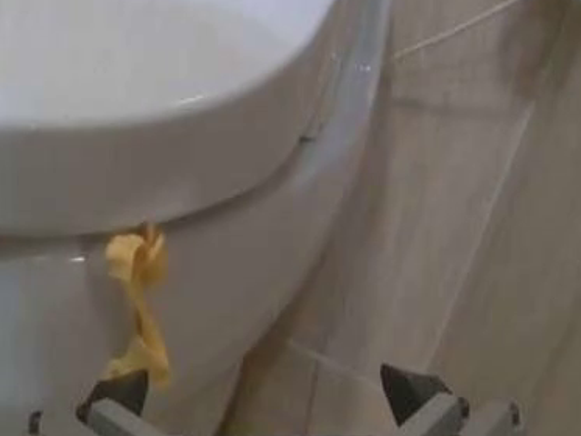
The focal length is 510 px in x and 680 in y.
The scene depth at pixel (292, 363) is 84.1 cm.
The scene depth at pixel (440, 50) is 75.3 cm.
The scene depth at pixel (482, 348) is 72.0 cm.
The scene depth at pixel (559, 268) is 57.6 cm.
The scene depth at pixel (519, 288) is 66.1 cm.
